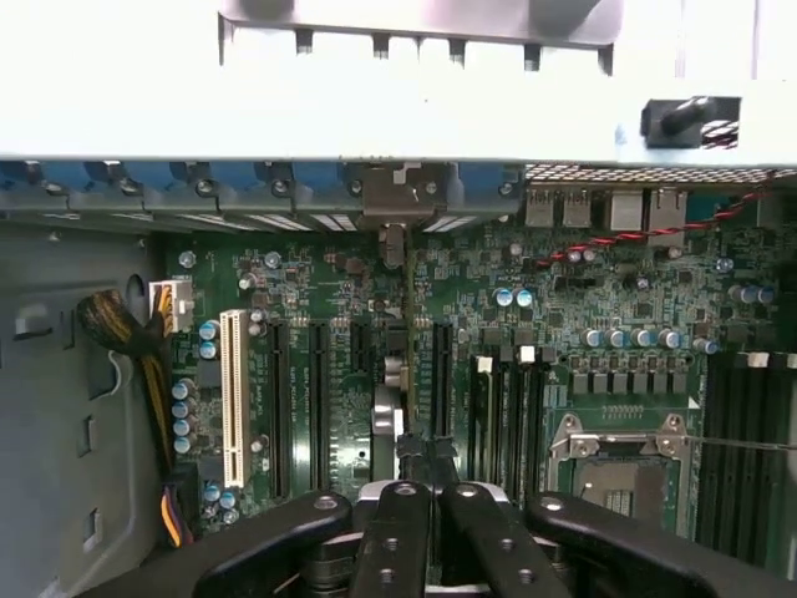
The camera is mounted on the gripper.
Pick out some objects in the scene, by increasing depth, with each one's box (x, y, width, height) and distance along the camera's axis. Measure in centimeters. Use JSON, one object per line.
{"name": "white PCI slot", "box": [219, 309, 33, 178], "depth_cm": 23.1}
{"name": "red and black wire", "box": [533, 192, 229, 76], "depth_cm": 23.5}
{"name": "blue capacitor", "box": [198, 320, 22, 21], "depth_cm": 23.6}
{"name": "blue capacitor", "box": [199, 341, 19, 19], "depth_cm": 23.7}
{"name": "blue capacitor", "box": [172, 419, 19, 17], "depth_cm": 23.9}
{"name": "blue capacitor", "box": [171, 401, 18, 18], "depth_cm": 23.9}
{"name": "black RAM slot", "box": [266, 321, 27, 176], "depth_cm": 24.0}
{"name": "blue capacitor", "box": [514, 289, 19, 20], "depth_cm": 24.0}
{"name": "blue capacitor", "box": [173, 436, 19, 19], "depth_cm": 24.0}
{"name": "black RAM slot", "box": [350, 321, 21, 52], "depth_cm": 24.1}
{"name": "black RAM slot", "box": [431, 323, 22, 114], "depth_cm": 24.1}
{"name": "black RAM slot", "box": [309, 321, 21, 169], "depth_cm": 24.1}
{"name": "blue capacitor", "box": [493, 288, 20, 20], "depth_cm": 24.2}
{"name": "blue capacitor", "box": [203, 483, 19, 20], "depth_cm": 24.4}
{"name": "blue capacitor", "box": [219, 491, 18, 19], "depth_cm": 24.4}
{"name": "black RAM slot", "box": [522, 365, 26, 135], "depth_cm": 24.8}
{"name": "green computer motherboard", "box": [167, 219, 626, 318], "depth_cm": 25.1}
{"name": "black RAM slot", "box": [696, 354, 35, 195], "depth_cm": 25.5}
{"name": "black RAM slot", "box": [716, 354, 32, 202], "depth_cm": 25.7}
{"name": "black RAM slot", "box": [733, 368, 35, 194], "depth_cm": 26.0}

